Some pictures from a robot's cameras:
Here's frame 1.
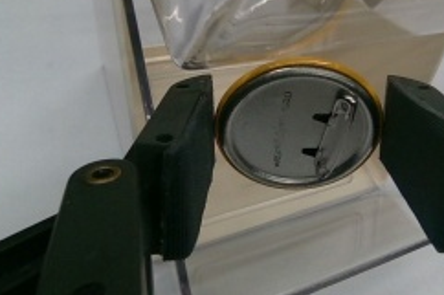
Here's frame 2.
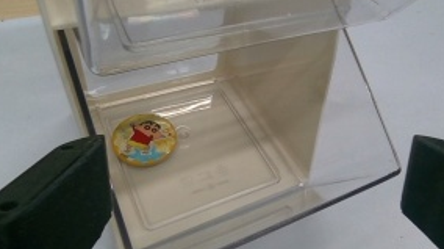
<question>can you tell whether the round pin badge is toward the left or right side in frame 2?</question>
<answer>left</answer>
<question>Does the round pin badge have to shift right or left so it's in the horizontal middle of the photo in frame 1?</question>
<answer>left</answer>
